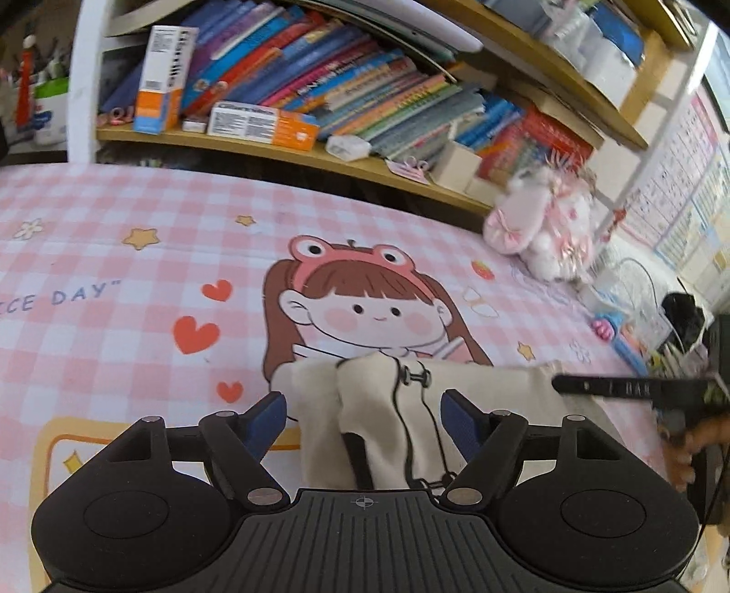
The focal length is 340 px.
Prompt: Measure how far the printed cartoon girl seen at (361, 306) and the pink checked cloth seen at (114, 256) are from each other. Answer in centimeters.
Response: My estimate is 22.3 centimeters.

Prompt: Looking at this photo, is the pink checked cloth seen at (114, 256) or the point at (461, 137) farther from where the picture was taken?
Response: That's the point at (461, 137).

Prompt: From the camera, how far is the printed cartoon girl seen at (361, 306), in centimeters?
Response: 29.5 centimeters from the camera.

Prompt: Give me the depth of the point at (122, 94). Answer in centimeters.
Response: 31.0 centimeters, roughly.

